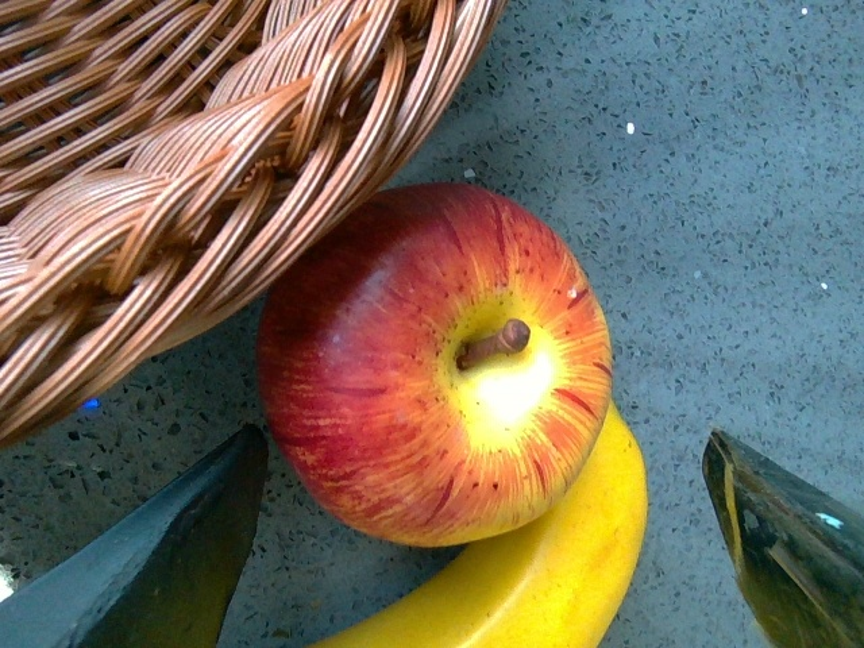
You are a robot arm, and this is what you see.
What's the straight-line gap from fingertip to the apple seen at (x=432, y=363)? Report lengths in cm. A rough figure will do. 2
